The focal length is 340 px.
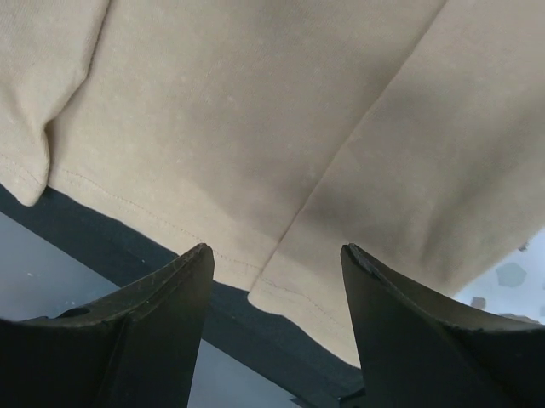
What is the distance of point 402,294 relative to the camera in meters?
0.087

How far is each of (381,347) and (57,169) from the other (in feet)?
0.616

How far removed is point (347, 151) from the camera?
0.445 ft

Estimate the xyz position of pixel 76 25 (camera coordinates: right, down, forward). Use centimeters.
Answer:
(-8.4, -7.6, 13.7)

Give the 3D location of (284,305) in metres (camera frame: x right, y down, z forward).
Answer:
(0.003, 0.058, 0.201)

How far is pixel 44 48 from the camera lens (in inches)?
5.80

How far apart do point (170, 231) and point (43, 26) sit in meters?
0.111

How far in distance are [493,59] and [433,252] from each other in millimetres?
84

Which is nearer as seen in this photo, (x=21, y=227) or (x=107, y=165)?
(x=107, y=165)

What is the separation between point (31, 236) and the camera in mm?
241

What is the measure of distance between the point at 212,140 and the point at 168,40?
43 mm

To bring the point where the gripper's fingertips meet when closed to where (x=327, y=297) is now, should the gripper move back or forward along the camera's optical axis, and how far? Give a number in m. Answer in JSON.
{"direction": "forward", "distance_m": 0.043}

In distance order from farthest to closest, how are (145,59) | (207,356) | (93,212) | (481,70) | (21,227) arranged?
(207,356) → (21,227) → (93,212) → (145,59) → (481,70)

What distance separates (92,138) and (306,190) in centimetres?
11.2

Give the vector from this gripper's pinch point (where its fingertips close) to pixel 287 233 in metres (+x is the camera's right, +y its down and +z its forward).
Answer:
(0.006, -0.005, 0.024)

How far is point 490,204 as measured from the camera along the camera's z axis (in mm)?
131

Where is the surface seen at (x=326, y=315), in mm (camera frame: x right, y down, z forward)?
(28, 63, 197)

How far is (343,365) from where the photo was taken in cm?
22.6

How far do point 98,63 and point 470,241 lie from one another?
7.09 inches

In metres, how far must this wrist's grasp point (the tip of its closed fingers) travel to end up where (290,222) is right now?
0.023

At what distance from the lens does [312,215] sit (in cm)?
16.2

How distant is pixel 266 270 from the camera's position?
19.0cm

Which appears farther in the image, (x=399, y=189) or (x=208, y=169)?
(x=208, y=169)

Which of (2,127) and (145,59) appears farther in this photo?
(2,127)

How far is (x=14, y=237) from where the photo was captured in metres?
0.249

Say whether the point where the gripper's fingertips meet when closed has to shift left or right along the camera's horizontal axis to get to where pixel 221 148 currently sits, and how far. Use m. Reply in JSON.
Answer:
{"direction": "left", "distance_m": 0.025}

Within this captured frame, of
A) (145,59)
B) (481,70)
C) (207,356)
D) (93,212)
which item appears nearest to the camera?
(481,70)
